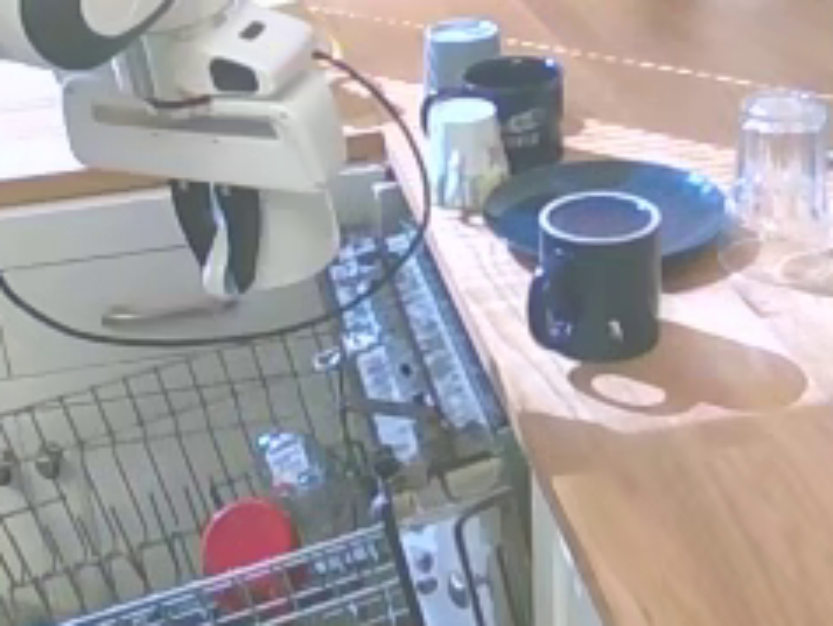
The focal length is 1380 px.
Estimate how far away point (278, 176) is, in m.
0.879
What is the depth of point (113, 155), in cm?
92.7
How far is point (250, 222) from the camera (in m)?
0.940
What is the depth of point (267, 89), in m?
0.826
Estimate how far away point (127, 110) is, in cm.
90.3
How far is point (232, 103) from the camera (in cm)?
84.7
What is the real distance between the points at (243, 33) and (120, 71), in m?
0.080
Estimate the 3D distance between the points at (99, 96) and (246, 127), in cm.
10.8
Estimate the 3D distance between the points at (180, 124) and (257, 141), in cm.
5.8
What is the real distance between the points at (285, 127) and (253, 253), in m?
0.142
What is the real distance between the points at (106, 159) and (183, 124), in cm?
7.6
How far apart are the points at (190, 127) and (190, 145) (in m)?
0.012
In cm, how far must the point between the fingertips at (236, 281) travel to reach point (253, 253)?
2.9
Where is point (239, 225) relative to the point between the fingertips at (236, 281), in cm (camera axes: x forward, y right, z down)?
-4.7, 0.9, -4.1
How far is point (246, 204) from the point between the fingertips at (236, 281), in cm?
7.3
